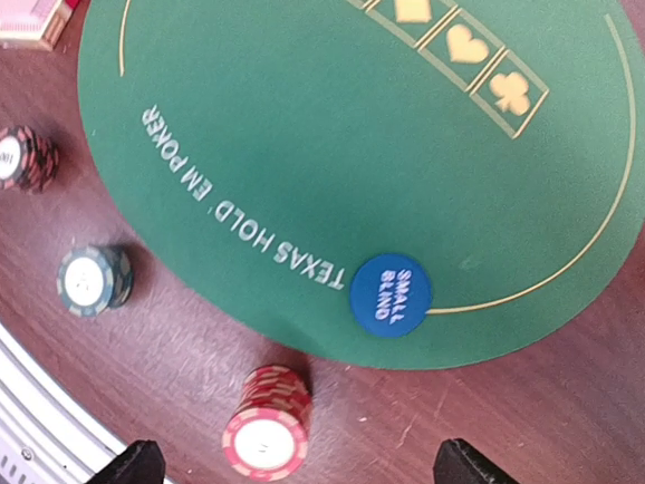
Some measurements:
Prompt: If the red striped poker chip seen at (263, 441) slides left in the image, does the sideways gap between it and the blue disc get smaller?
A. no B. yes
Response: A. no

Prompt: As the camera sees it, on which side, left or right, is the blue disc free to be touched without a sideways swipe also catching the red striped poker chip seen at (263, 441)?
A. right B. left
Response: A. right

